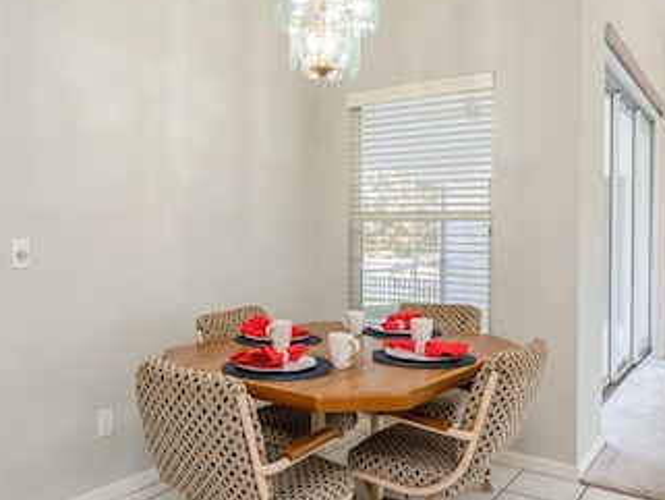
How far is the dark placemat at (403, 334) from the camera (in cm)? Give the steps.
Opposite edges: (363, 331), (444, 334)
Real size ~ 36.8 cm
Size in the image = sqrt((444 - 363)**2 + (334 - 331)**2) = 81 px
Focal length ~ 620 px
Distance from the camera = focal length * real size / size in the image = 620 * 36.8 / 81 = 281.7 cm
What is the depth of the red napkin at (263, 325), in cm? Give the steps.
Opposite edges: (238, 331), (311, 333)
Real size ~ 30.8 cm
Size in the image = sqrt((311 - 238)**2 + (333 - 331)**2) = 73 px
Distance from the camera = focal length * real size / size in the image = 620 * 30.8 / 73 = 261.6 cm
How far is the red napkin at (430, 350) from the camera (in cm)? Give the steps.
Opposite edges: (384, 350), (467, 348)
Real size ~ 31.0 cm
Size in the image = sqrt((467 - 384)**2 + (350 - 348)**2) = 83 px
Distance from the camera = focal length * real size / size in the image = 620 * 31.0 / 83 = 231.6 cm
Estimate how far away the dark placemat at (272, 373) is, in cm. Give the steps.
Opposite edges: (224, 373), (332, 366)
Real size ~ 36.8 cm
Size in the image = sqrt((332 - 224)**2 + (373 - 366)**2) = 108 px
Distance from the camera = focal length * real size / size in the image = 620 * 36.8 / 108 = 211.3 cm
